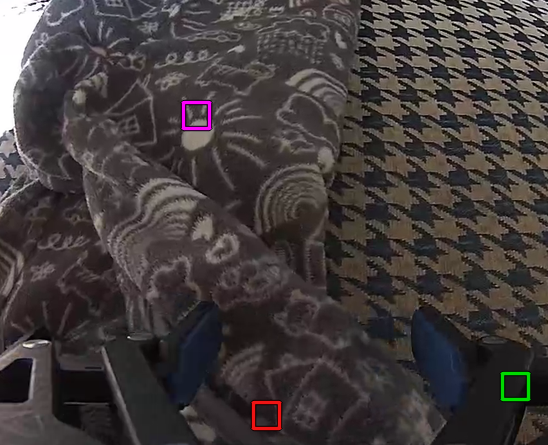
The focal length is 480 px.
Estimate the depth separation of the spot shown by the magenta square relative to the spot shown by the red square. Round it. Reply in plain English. The spot shown by the magenta square is 7cm farther back.
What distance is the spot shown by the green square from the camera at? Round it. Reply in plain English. Estimated at 7cm.
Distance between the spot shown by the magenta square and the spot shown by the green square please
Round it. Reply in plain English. ~18cm
